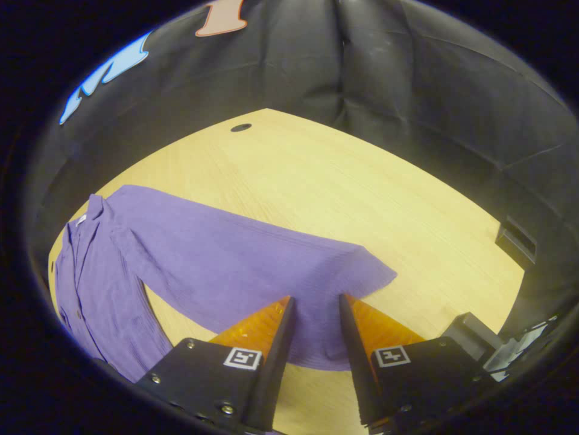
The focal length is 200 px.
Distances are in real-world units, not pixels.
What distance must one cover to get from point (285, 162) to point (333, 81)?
0.46 m

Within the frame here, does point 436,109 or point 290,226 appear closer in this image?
point 290,226

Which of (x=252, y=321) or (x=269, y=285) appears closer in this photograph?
(x=252, y=321)

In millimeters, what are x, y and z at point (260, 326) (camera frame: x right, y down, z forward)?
(-19, 69, 93)

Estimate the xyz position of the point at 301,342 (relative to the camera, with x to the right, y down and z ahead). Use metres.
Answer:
(0.005, 0.105, 0.116)

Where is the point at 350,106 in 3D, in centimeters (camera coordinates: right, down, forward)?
(17.7, -39.9, 49.5)

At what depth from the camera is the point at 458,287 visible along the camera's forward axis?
0.386 ft

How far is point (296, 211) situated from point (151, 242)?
7.66 inches

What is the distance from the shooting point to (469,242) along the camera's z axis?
0.468ft

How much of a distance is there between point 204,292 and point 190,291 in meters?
0.02

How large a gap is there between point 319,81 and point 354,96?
125 millimetres

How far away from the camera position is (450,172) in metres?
0.36

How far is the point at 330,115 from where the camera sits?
562 millimetres

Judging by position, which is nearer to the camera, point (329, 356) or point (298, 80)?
point (329, 356)

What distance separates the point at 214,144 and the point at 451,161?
0.57 meters

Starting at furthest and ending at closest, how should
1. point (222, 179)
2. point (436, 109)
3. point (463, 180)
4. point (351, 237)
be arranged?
point (463, 180) > point (436, 109) > point (222, 179) > point (351, 237)

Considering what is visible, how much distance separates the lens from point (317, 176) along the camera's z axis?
24.0cm

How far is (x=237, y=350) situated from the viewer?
0.07 metres

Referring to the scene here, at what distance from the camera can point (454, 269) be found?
0.426 feet

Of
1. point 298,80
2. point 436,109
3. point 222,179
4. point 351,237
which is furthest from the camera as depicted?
point 298,80

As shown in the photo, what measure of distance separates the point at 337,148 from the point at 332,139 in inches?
1.34

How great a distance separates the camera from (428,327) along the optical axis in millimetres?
104

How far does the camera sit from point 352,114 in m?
0.51
